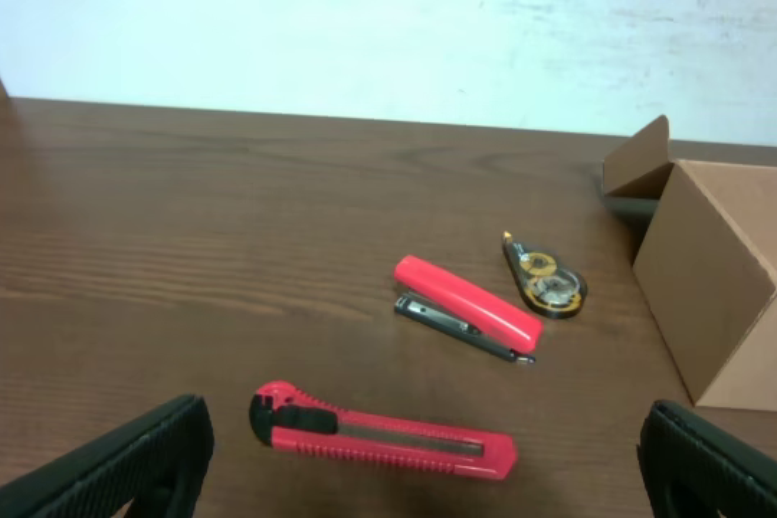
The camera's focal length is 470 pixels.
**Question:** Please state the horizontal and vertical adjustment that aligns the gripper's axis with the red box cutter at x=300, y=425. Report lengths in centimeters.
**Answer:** You'd move 6.5 centimeters left and 11.5 centimeters down.

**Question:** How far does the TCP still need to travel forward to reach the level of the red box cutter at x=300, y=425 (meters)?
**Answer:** That'd be 0.112 meters.

